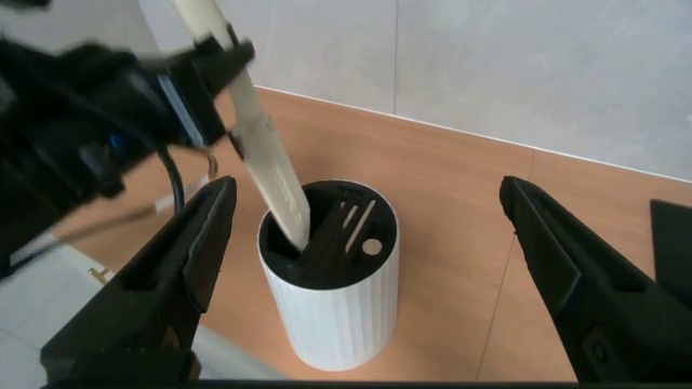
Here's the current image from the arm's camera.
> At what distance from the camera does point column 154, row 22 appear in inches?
40.6
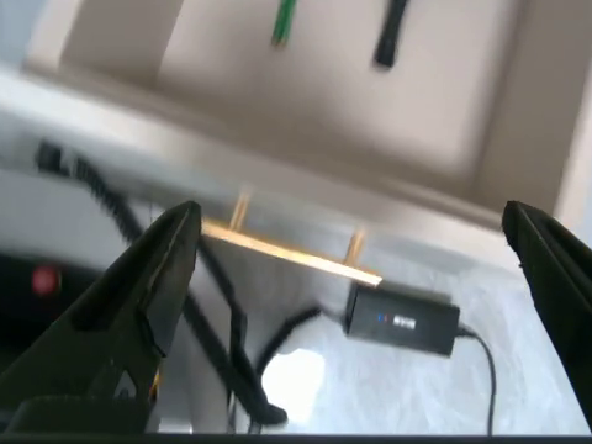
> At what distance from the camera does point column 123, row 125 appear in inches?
9.6
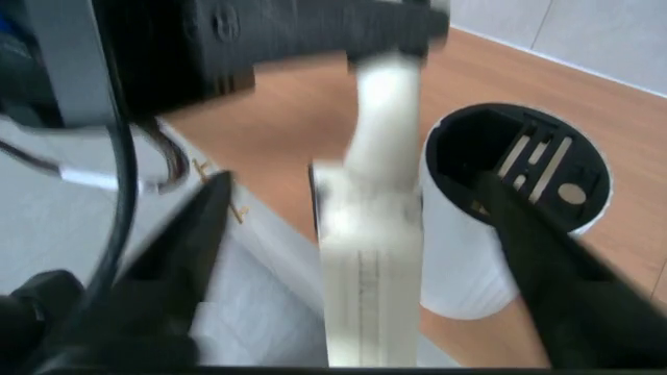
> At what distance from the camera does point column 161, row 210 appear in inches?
47.2
